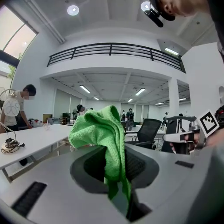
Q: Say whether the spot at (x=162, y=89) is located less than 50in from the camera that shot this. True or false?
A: false
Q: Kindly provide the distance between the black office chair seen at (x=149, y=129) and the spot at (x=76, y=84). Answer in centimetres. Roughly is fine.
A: 444
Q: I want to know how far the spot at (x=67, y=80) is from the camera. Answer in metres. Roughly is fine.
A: 3.06
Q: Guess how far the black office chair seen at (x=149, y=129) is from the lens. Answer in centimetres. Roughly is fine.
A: 113
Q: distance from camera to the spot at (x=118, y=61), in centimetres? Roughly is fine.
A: 171
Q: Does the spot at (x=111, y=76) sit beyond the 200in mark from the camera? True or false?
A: false
